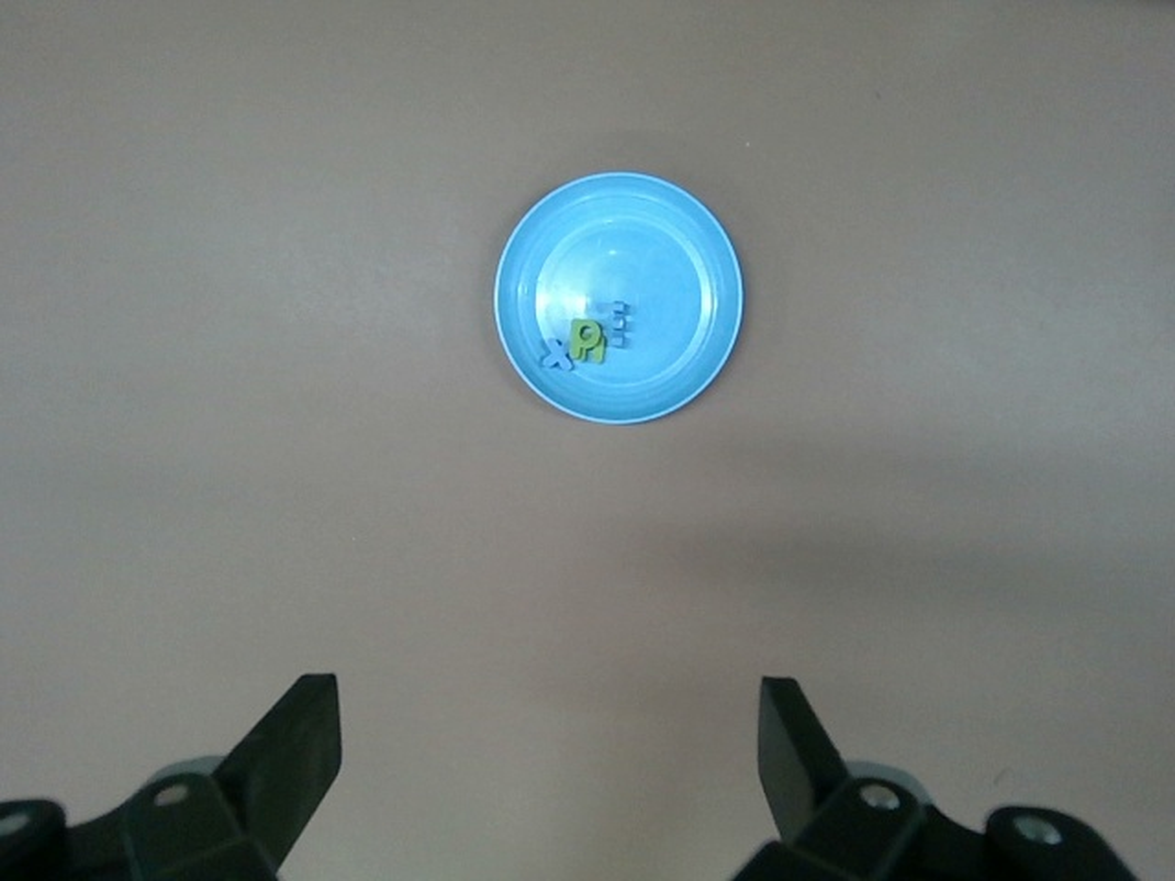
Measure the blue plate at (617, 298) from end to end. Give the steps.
Real size ≈ 19.9 cm
Edges: (619, 173), (619, 423)
Size in pixels = 423 - 173 = 250 px
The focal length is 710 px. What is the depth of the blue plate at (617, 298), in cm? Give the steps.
Depth = focal length × real size / size in pixels = 710 × 19.9 / 250 = 56.5 cm
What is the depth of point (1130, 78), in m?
0.561
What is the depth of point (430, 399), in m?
0.610
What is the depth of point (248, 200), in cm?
59.2
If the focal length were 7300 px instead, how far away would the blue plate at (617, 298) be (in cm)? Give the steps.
Depth = focal length × real size / size in pixels = 7300 × 19.9 / 250 = 581.1 cm
